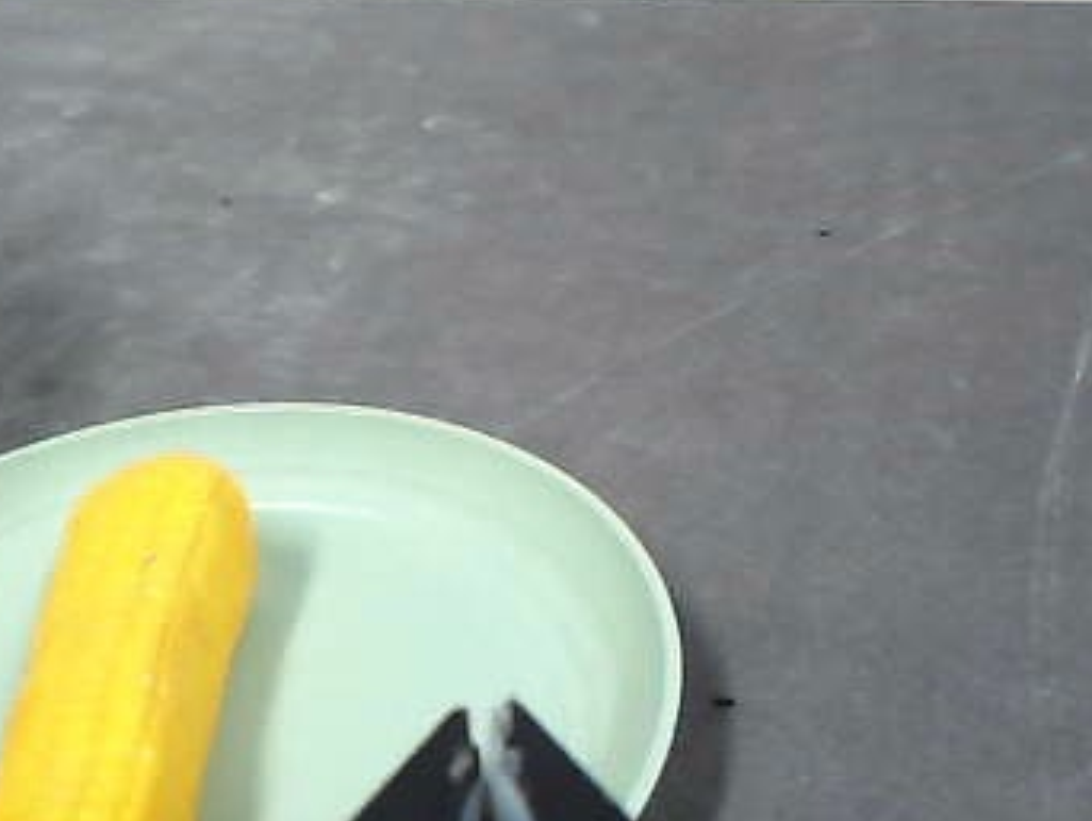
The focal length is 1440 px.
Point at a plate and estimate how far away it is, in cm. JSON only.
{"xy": [439, 573], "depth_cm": 34.1}
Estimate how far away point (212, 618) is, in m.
0.298
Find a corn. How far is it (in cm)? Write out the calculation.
Pixel: (148, 598)
Endpoints: (20, 698), (209, 745)
Apparent span = √((209 − 20)² + (745 − 698)²) = 195 px
Actual span ≈ 3.6 cm
Depth = focal length × actual span / apparent span = 1440 × 3.6 / 195 = 26.6 cm
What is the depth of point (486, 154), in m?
0.583
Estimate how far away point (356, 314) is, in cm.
47.1
